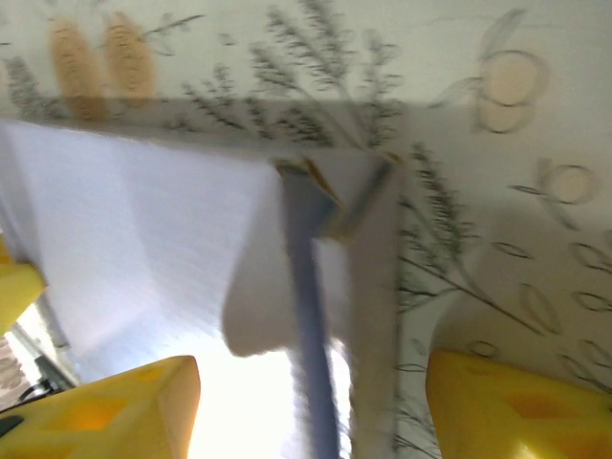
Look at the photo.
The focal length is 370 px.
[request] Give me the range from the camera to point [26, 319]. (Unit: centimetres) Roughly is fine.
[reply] 47
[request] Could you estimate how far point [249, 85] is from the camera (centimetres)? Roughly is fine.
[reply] 10
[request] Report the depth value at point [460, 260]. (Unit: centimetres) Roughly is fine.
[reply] 8
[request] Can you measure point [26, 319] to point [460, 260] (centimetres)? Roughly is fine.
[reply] 57
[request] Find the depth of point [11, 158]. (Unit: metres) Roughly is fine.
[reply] 0.15
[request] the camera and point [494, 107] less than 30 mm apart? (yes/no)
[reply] No
